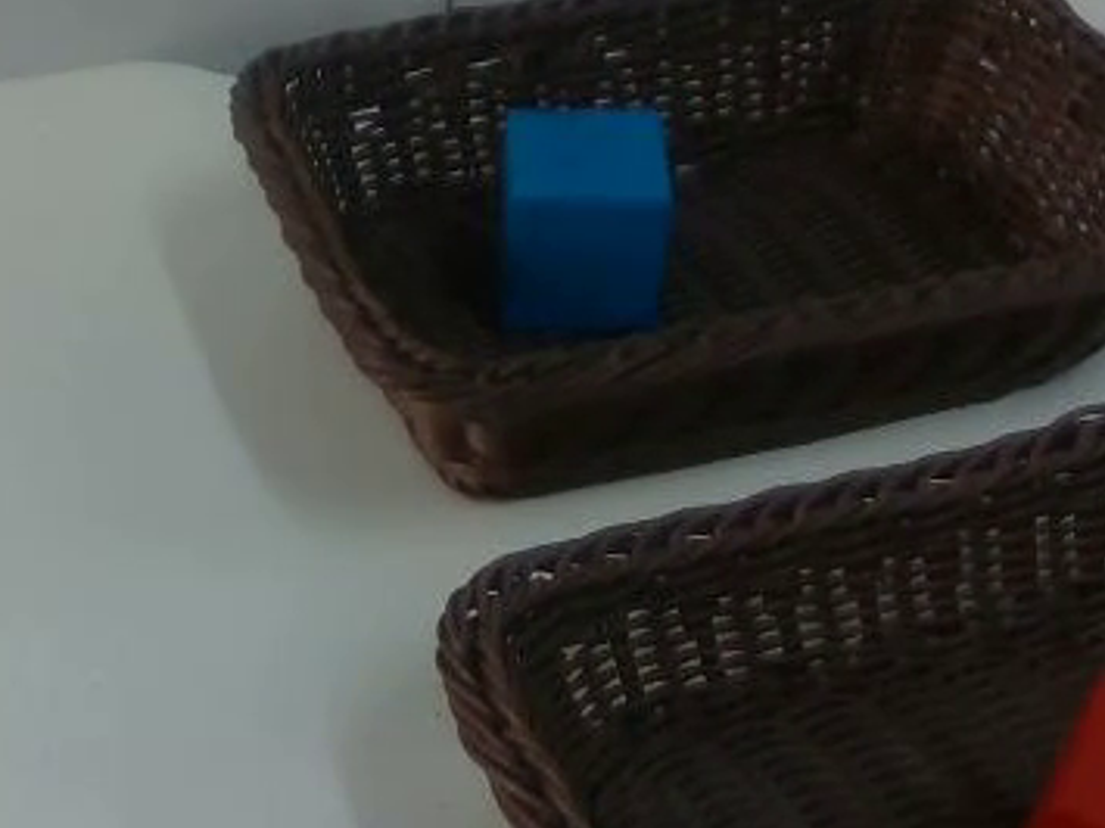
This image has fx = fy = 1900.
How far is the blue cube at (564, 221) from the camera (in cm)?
57.8
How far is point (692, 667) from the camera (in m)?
0.508
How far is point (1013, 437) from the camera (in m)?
0.516
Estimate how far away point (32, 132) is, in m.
0.737
